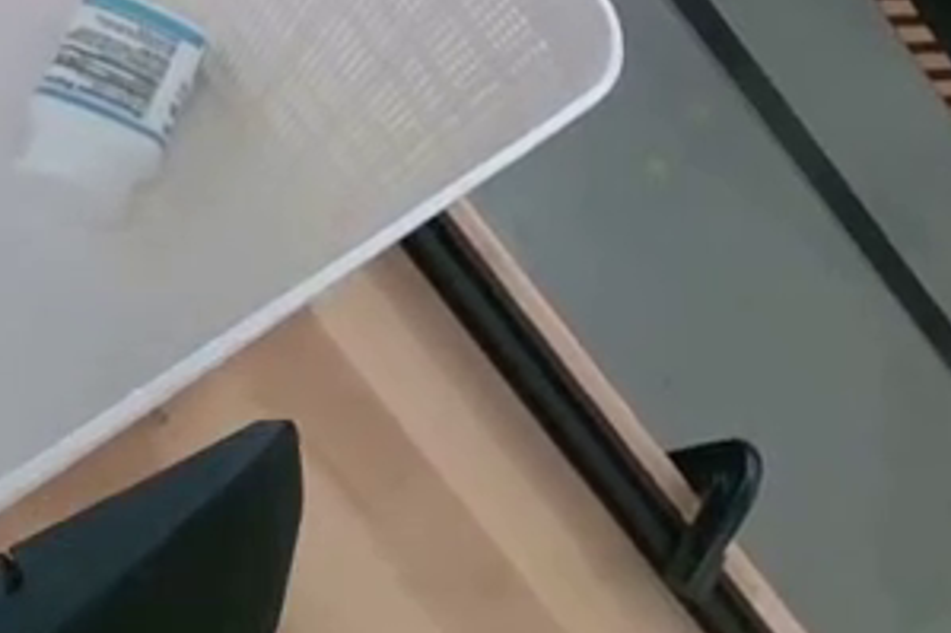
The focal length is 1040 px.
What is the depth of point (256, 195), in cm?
42.2
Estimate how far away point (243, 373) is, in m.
0.424
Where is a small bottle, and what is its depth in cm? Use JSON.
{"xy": [116, 84], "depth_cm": 38.5}
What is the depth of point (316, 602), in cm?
41.2
